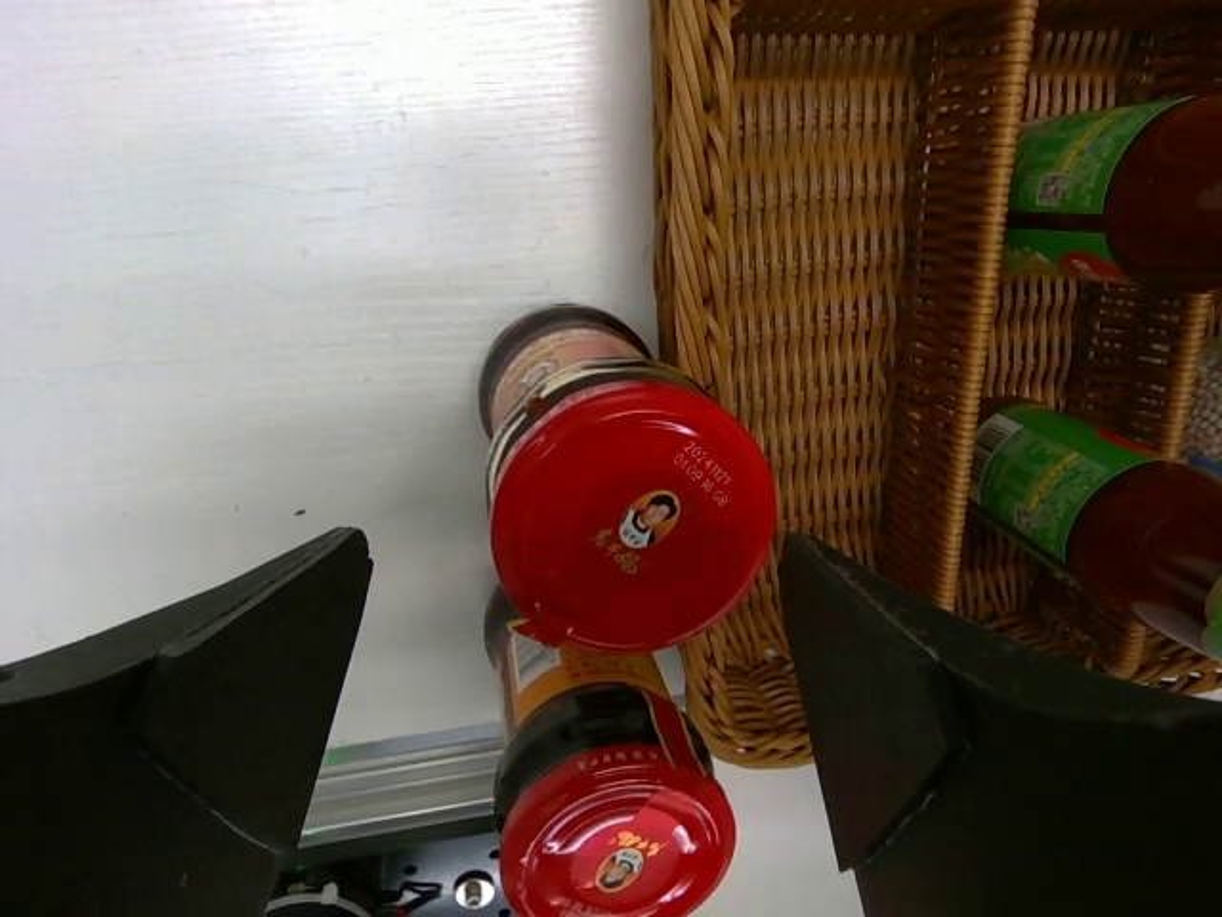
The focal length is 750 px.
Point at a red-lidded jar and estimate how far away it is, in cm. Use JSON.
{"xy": [631, 491], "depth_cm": 16.3}
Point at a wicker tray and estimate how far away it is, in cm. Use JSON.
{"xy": [837, 138], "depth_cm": 27.3}
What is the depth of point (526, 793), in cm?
19.8
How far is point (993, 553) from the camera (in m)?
0.347
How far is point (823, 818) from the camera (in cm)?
39.4
